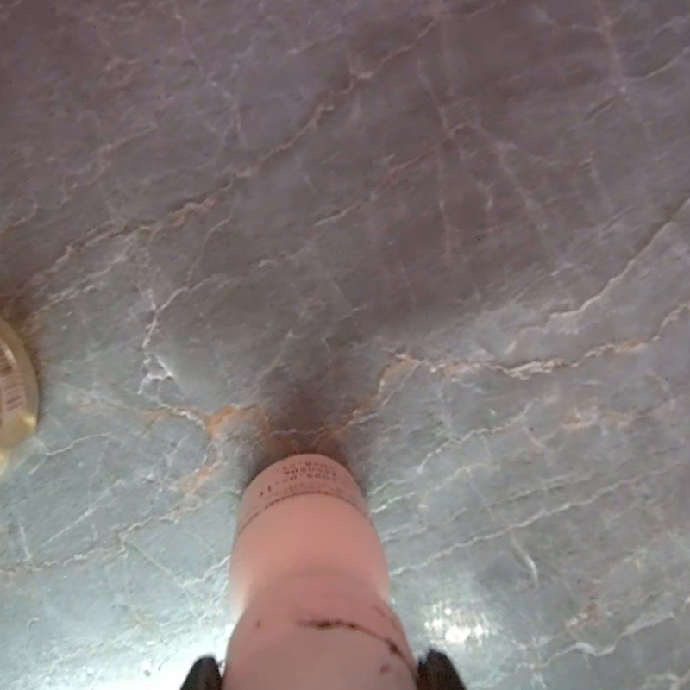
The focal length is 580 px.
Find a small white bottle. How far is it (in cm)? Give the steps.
Location: (323, 670)
Opposite edges: (232, 634), (404, 634)
Size in the image = 404 − 232 = 172 px
True size ≈ 2.7 cm
Depth = focal length × true size ÷ size in the image = 580 × 2.7 ÷ 172 = 9.1 cm
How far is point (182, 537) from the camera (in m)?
0.159
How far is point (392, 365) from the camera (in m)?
0.156
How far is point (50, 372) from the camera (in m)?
0.150
